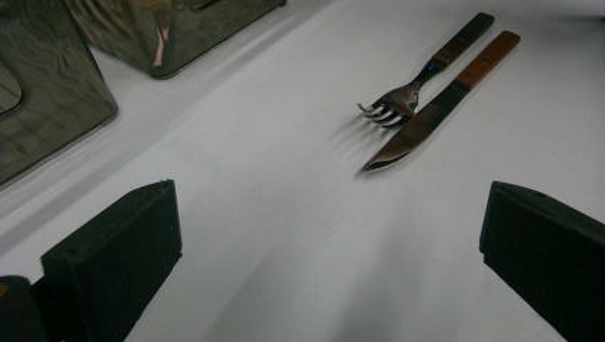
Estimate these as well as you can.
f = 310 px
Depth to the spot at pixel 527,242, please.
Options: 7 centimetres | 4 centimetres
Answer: 7 centimetres
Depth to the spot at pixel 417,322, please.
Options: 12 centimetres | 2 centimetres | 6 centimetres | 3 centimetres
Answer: 12 centimetres
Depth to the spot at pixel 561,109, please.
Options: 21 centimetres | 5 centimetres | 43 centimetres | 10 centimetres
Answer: 21 centimetres
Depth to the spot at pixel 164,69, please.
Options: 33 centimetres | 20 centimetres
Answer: 20 centimetres
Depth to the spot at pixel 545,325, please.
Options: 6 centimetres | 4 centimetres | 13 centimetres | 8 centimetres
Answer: 13 centimetres
